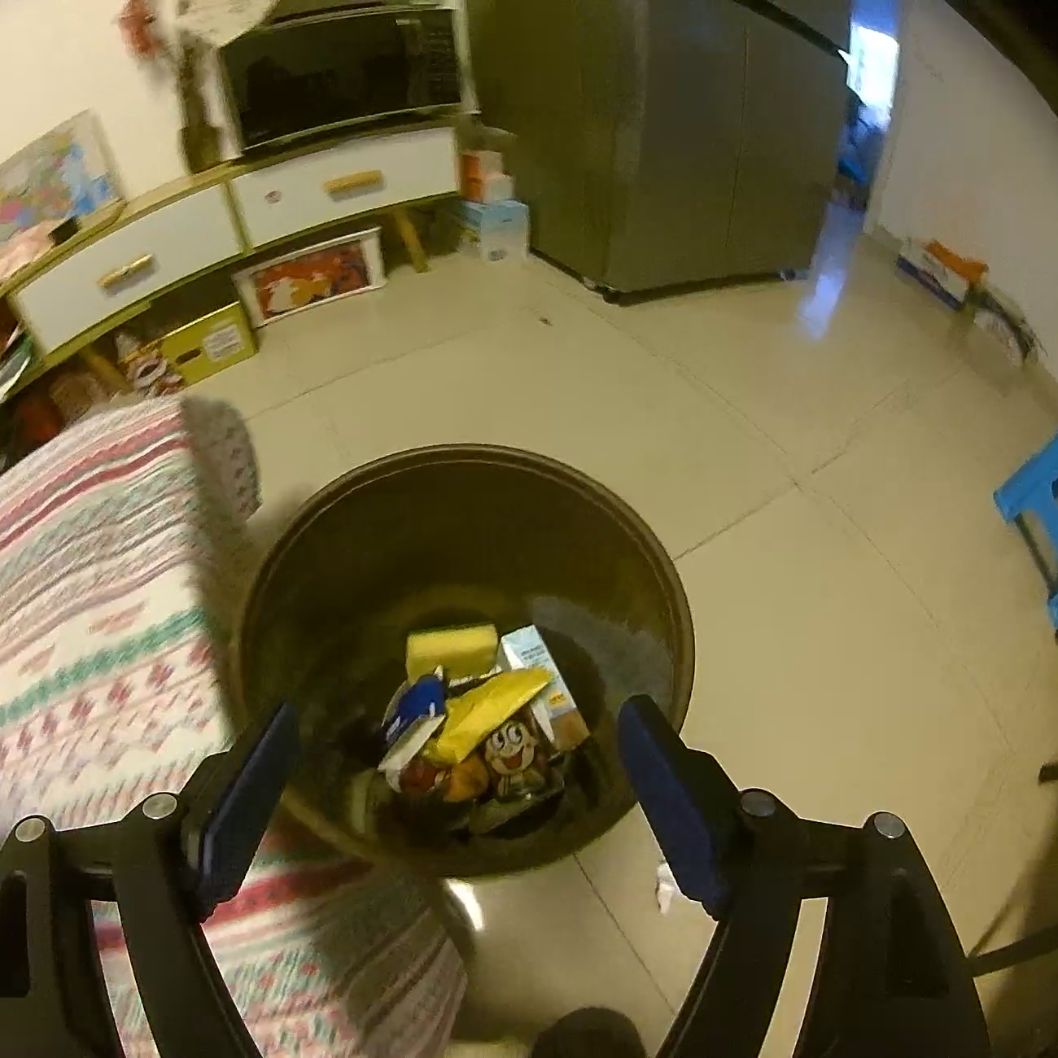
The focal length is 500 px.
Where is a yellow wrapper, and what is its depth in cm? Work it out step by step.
Location: (488, 713)
Edge pixels: (427, 756), (534, 666)
Size in pixels = sqrt((534 - 427)^2 + (756 - 666)^2) = 140 px
Real size: about 12.3 cm
Distance from the camera = focal length * real size / size in pixels = 500 * 12.3 / 140 = 43.9 cm
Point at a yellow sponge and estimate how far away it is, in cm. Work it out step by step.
Location: (451, 646)
Edge pixels: (449, 627), (454, 679)
Size in pixels = sqrt((454 - 449)^2 + (679 - 627)^2) = 52 px
Real size: about 5.2 cm
Distance from the camera = focal length * real size / size in pixels = 500 * 5.2 / 52 = 50.0 cm
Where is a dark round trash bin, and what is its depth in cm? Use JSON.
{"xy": [325, 554], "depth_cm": 32.4}
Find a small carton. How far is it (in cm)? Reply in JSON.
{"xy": [537, 660], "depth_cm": 44.4}
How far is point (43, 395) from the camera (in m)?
0.795
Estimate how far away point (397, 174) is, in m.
0.783
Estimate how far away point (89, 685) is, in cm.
21.9
